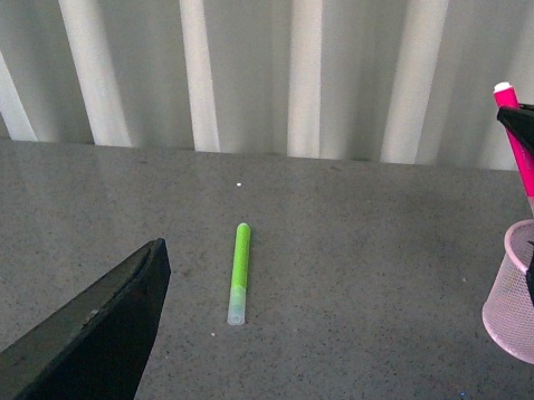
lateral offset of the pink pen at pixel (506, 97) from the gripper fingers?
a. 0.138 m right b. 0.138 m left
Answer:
a
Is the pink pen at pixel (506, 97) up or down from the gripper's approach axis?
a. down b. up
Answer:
a
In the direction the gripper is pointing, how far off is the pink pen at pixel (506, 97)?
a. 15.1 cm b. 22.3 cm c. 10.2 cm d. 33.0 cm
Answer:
b
